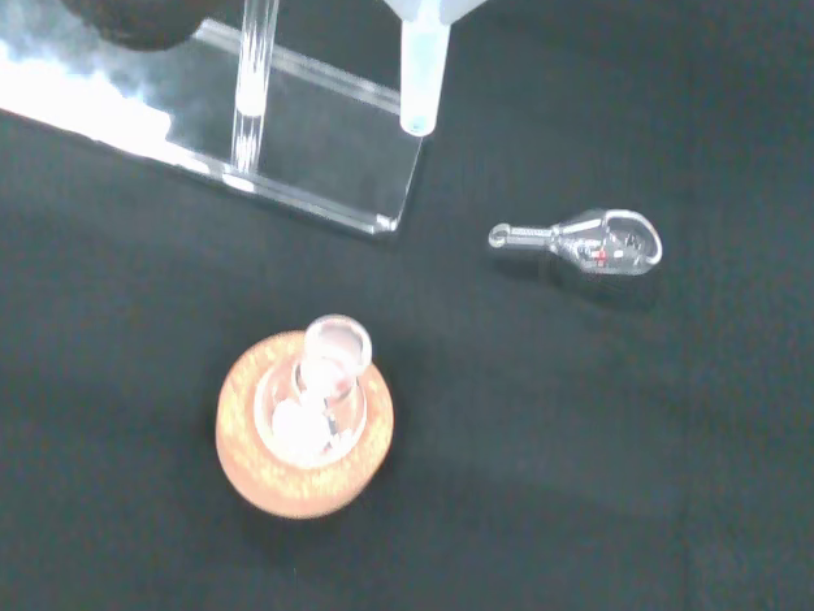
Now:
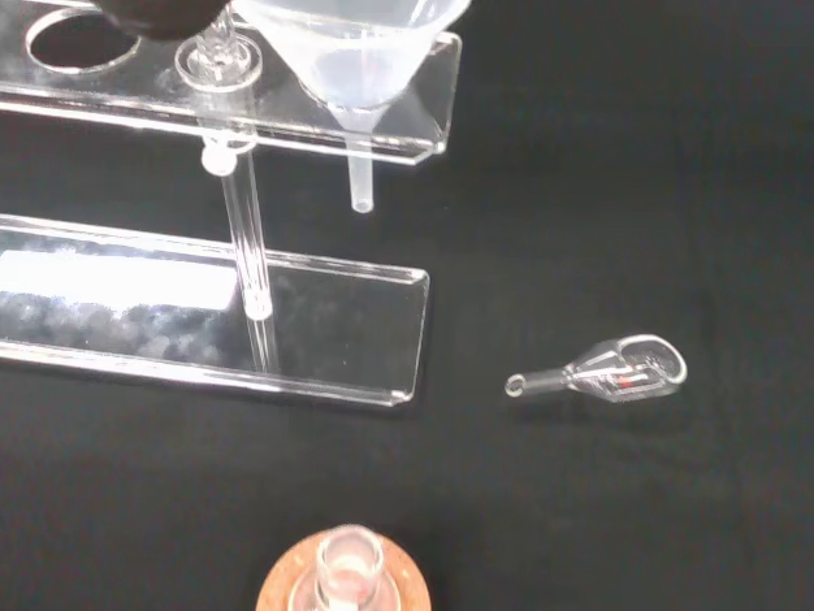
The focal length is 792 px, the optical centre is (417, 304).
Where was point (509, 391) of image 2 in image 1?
[491, 241]
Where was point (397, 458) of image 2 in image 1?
[372, 282]
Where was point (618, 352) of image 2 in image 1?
[603, 224]
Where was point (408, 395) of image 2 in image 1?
[393, 225]
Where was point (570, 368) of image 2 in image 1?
[555, 229]
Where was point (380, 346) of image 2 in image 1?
[370, 170]
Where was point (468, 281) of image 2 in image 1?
[467, 126]
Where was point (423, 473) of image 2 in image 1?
[395, 301]
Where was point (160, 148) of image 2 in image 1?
out of view
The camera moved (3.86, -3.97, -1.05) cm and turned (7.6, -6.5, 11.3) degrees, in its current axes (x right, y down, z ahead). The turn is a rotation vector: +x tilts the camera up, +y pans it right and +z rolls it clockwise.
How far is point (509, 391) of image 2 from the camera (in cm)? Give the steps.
Same point in image 1: (491, 241)
Lens distortion: small
Without the rotation = (491, 241) rotated by (-7.6, 6.5, -11.3) degrees = (579, 323)
Disparity in x = 579 - 509 = 70 px
Pixels from centre = 579 - 417 = 162 px
Depth = (focal length * move right - pixels from centre * move ahead) / disparity = (792 * 3.86 - 162 * (-1.05)) / 70 = (3057.12 - (-170.1)) / 70 = 3227.22 / 70 = 46.1 cm
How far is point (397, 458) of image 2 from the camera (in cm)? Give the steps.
Same point in image 1: (372, 282)
Lens distortion: small
Without the rotation = (372, 282) rotated by (-7.6, 6.5, -11.3) degrees = (468, 387)
Disparity in x = 468 - 397 = 71 px
Pixels from centre = 468 - 417 = 51 px
Depth = (focal length * move right - pixels from centre * move ahead) / disparity = (792 * 3.86 - 51 * (-1.05)) / 71 = (3057.12 - (-53.55)) / 71 = 3110.67 / 71 = 43.8 cm
